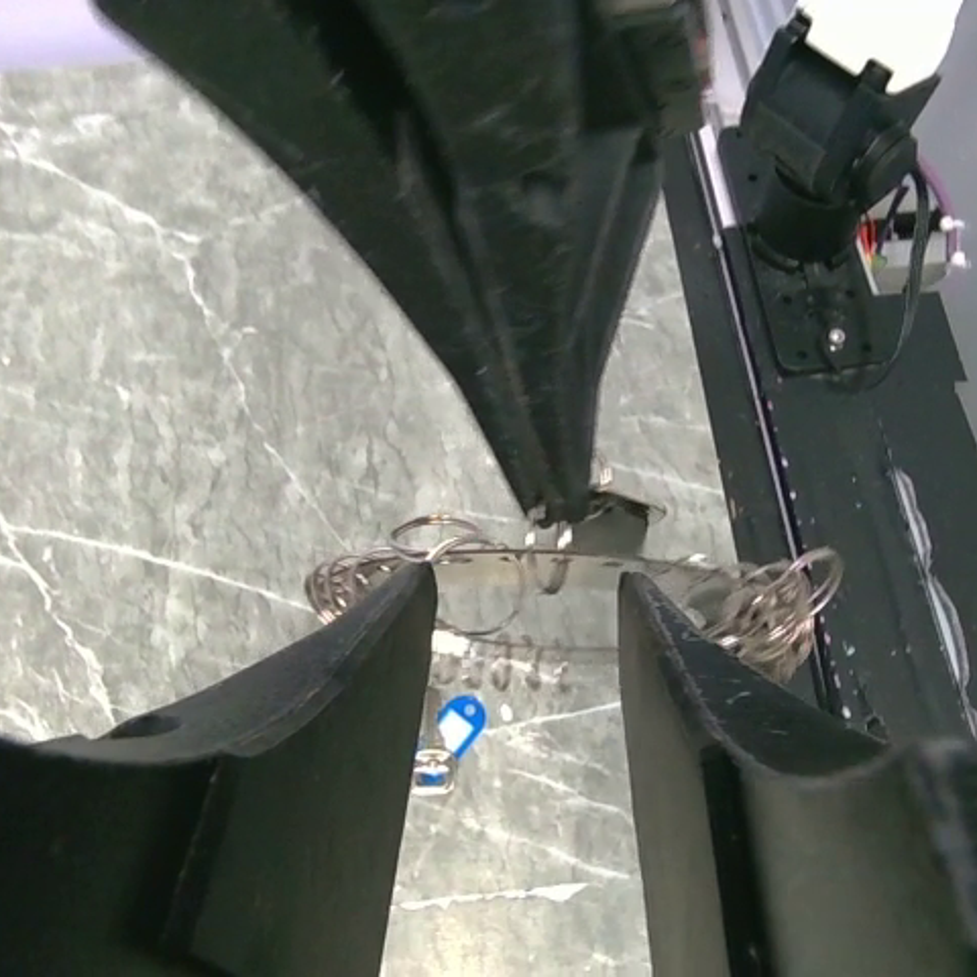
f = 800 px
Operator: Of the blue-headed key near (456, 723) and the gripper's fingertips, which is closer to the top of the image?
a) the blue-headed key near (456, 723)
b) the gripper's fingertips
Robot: b
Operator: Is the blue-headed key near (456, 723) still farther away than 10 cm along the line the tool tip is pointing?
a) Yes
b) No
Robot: b
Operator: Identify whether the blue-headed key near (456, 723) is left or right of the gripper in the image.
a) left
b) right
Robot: a
